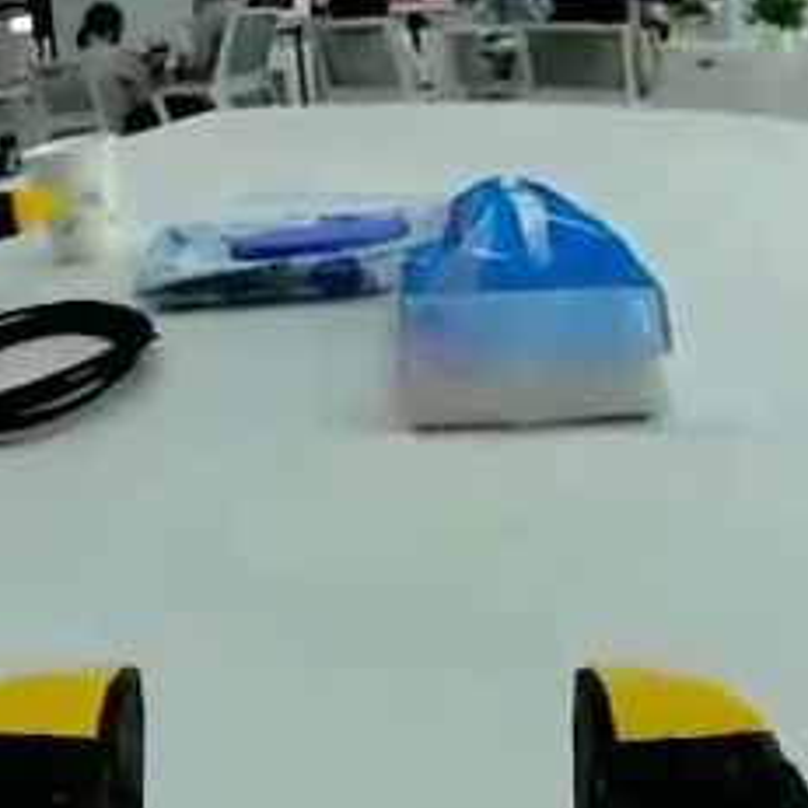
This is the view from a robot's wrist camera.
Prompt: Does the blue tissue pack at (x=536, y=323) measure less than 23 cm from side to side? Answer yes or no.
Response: Yes.

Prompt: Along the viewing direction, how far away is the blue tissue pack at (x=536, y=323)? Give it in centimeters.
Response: 26.5 cm.

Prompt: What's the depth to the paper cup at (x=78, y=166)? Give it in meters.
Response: 0.513 m.

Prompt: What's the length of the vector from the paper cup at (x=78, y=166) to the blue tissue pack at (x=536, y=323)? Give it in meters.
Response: 0.383 m.

